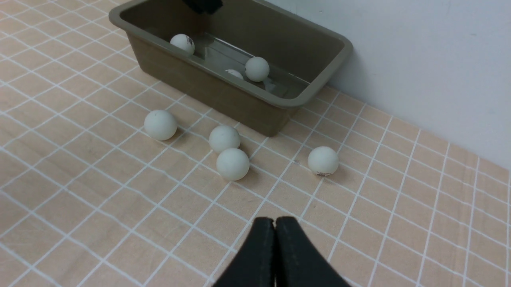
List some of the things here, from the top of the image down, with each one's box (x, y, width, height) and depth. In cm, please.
- brown plastic bin: [109, 0, 244, 136], 61.8 cm
- white ball: [170, 34, 25, 21], 57.6 cm
- white ball: [245, 57, 25, 25], 56.8 cm
- white ball: [144, 110, 33, 31], 44.9 cm
- white ball: [209, 125, 32, 28], 44.8 cm
- white ball: [308, 146, 31, 31], 45.6 cm
- white ball: [216, 148, 34, 33], 42.2 cm

